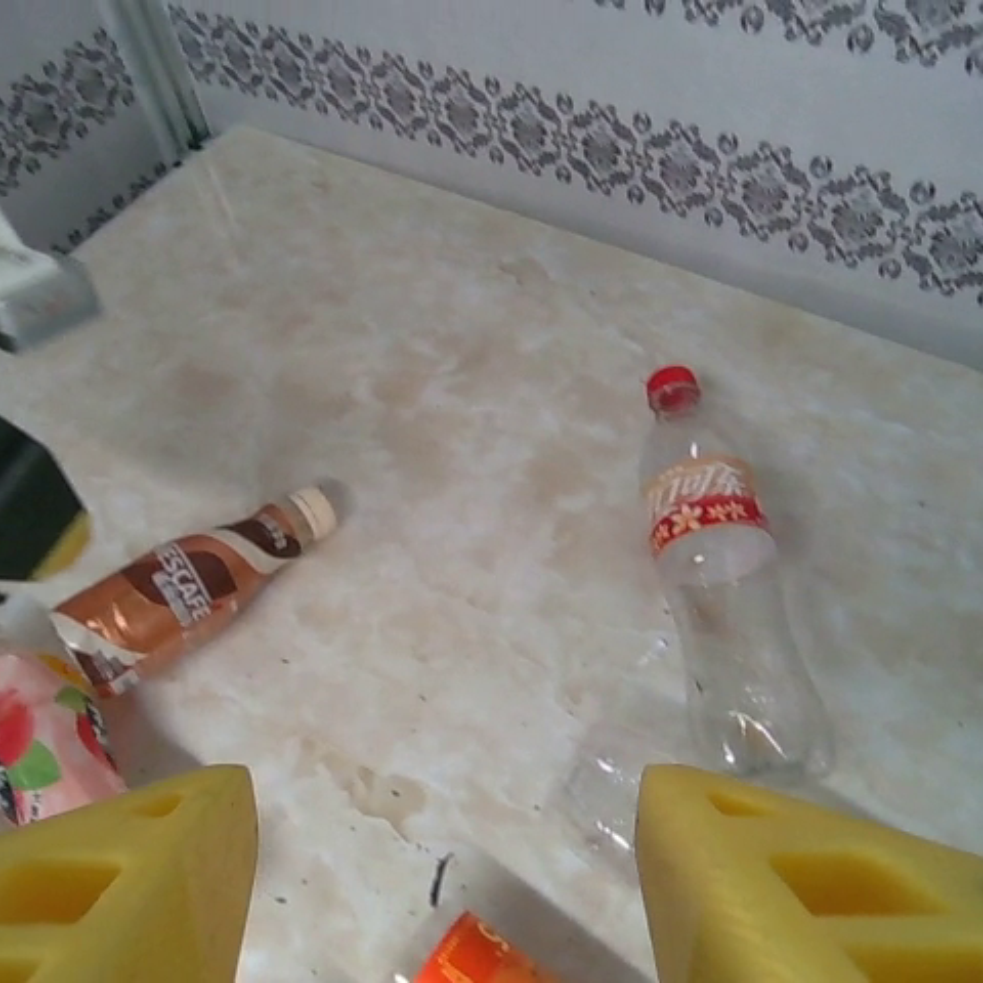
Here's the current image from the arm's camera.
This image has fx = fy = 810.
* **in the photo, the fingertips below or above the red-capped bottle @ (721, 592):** Below
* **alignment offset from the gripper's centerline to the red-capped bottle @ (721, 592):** Right: 14.1cm; down: 14.5cm
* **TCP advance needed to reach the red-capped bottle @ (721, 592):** 27.4cm
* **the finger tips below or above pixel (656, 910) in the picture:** Above
